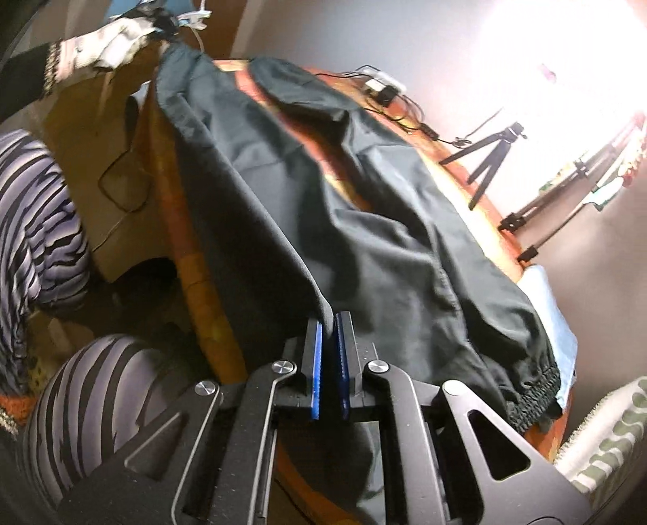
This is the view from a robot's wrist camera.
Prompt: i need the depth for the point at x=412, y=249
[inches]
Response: approximately 9.0 in

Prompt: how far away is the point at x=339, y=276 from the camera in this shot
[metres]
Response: approximately 0.202 m

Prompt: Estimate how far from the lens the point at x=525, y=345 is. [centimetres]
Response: approximately 22.2 cm

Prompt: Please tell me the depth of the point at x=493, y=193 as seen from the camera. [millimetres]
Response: approximately 491 mm

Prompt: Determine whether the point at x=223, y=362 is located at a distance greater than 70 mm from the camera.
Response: yes

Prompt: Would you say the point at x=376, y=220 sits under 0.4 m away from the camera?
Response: yes

